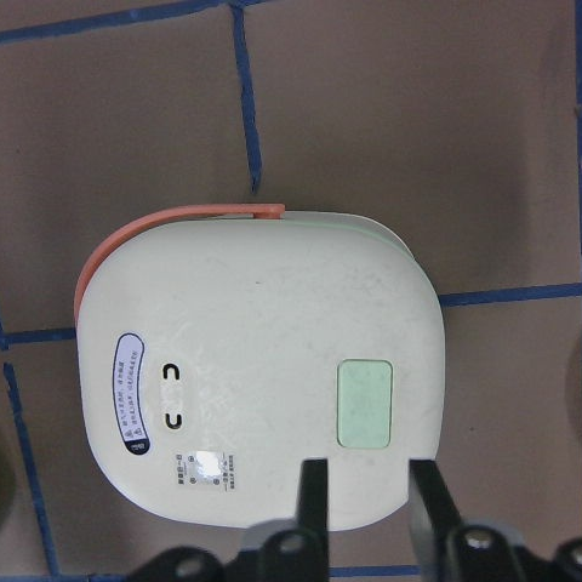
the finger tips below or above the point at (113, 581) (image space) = Above.
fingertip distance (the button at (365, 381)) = 104 mm.
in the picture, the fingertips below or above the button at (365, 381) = Below.
